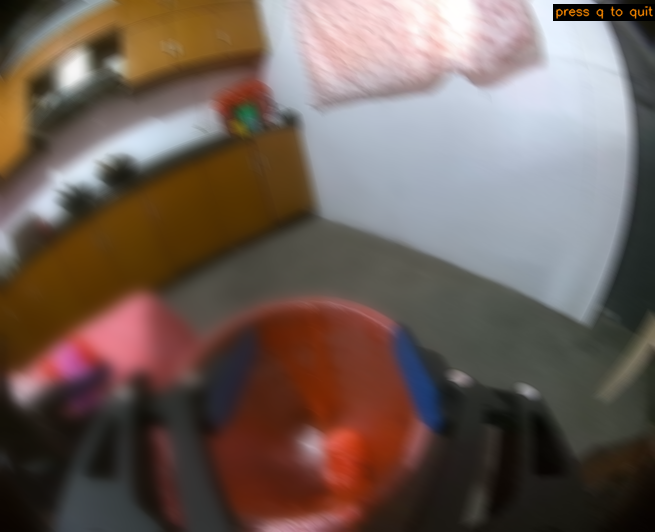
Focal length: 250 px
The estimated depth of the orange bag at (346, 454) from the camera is 29.4 centimeters.
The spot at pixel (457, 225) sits 100.0 centimeters from the camera.
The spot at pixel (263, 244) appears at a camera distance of 176.1 centimeters.
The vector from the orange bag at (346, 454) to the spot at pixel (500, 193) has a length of 95.5 centimeters.
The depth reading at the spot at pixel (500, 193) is 75.1 centimeters.
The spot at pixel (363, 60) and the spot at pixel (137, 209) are 149.5 centimeters apart.
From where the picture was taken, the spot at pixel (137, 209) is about 119.2 centimeters away.
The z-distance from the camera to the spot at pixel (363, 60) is 86.6 centimeters.
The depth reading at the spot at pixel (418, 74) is 71.1 centimeters.
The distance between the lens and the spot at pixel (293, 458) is 31.1 centimeters.
